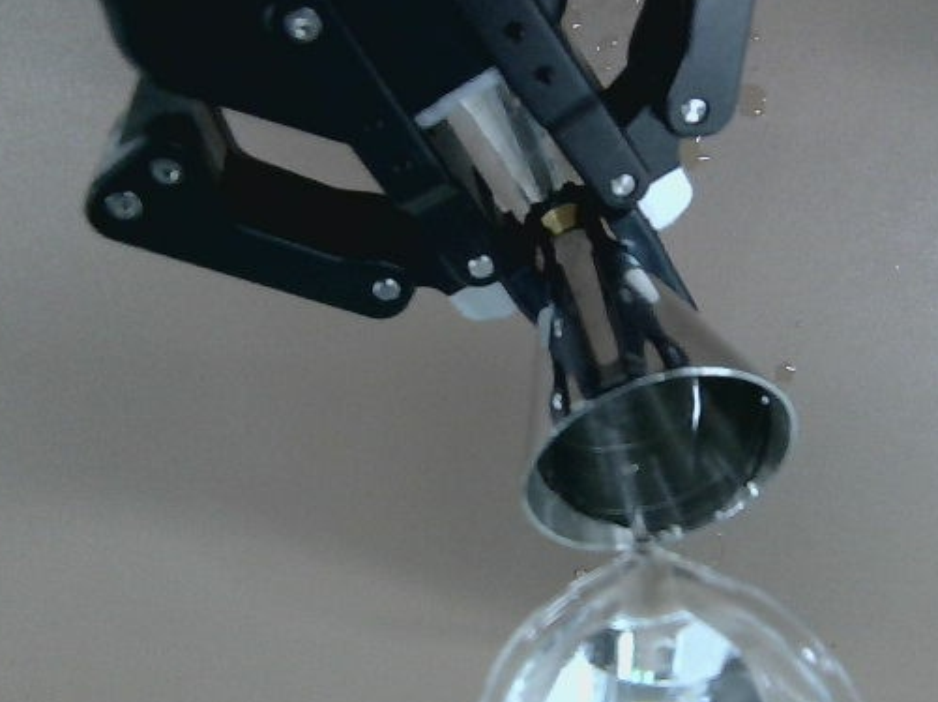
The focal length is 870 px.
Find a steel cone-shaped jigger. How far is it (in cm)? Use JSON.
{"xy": [659, 429], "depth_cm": 15.7}
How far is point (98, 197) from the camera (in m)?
0.145
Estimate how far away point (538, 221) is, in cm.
18.3
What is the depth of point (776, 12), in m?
0.366
